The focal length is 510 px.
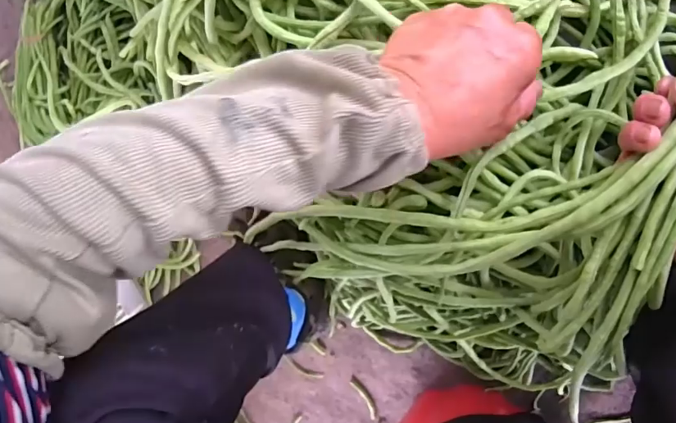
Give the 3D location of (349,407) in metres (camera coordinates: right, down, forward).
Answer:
(0.015, 0.286, 0.697)

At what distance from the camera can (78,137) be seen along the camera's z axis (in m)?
0.20

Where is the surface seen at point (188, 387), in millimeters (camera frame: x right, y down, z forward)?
(-83, 95, 256)

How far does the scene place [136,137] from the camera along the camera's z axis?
196mm

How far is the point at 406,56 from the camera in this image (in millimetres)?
247

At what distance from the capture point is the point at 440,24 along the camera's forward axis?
25.0 centimetres

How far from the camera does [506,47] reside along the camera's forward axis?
236 mm

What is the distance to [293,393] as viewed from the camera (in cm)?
73.4

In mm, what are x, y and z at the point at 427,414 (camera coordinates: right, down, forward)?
(108, 249, 575)

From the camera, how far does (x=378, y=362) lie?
0.62m

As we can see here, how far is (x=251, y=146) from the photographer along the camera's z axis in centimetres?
20.6

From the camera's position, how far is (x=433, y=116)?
23.7cm
